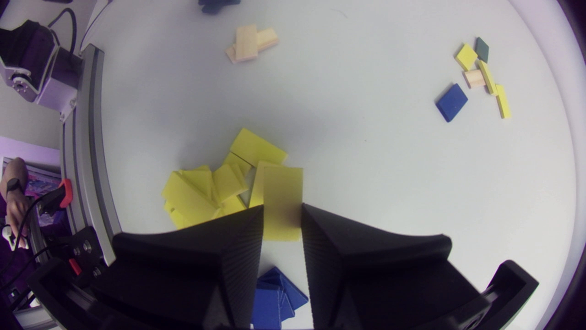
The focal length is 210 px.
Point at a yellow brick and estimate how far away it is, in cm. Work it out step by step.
Position in the image: (251, 148)
Endpoints: (251, 164), (265, 140)
Span in the image = √((265 - 251)² + (164 - 140)²) = 28 px
Actual span ≈ 2.1 cm
Distance = focal length × actual span / span in the image = 210 × 2.1 / 28 = 15.8 cm
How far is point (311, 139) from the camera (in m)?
0.16
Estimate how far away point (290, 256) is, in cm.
15.1
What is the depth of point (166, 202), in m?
0.17
